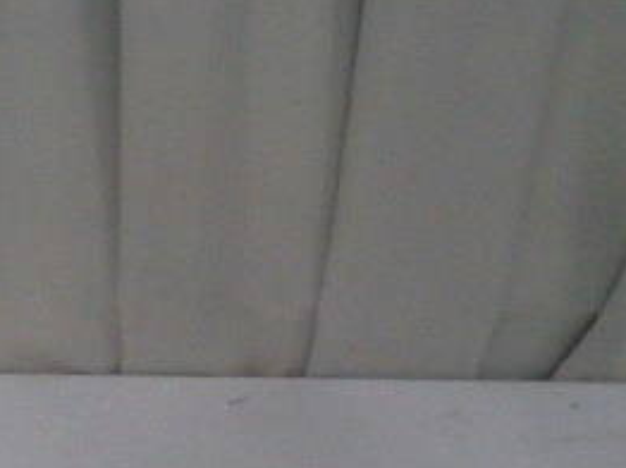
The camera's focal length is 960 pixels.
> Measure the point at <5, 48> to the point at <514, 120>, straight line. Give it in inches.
10.5 inches
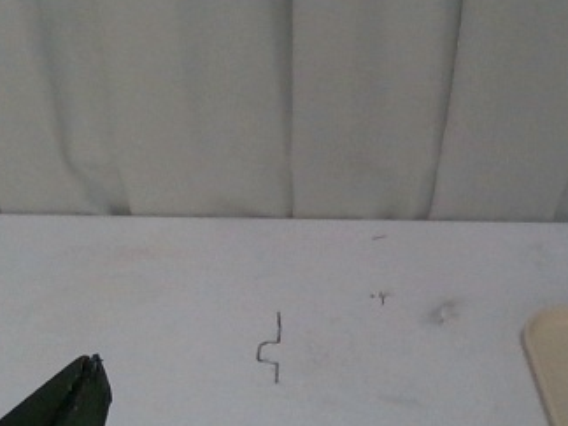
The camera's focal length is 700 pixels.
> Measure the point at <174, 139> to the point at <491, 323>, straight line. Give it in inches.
11.2 inches
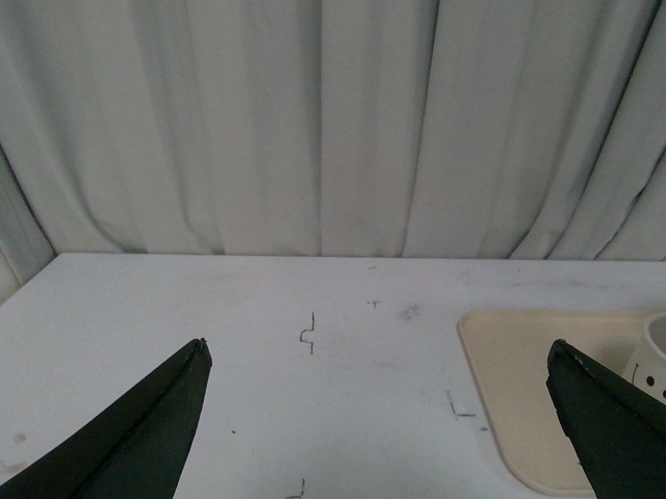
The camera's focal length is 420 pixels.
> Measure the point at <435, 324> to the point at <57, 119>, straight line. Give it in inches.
20.6 inches
